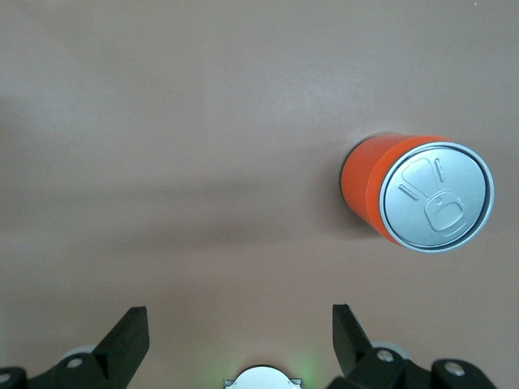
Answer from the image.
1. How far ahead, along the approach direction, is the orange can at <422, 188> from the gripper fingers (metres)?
0.282 metres
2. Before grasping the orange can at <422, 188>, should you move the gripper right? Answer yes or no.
Yes
